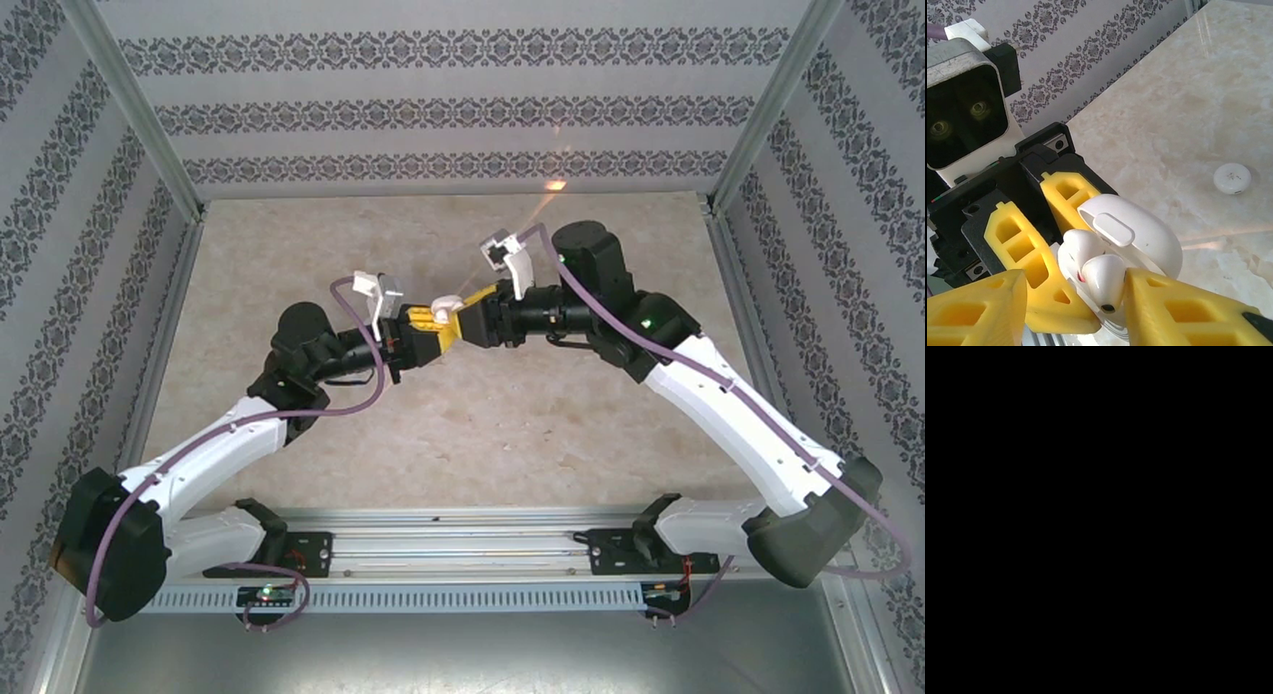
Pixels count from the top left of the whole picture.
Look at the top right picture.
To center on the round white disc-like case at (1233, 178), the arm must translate right.
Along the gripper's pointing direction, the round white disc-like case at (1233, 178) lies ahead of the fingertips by 29.6 centimetres.
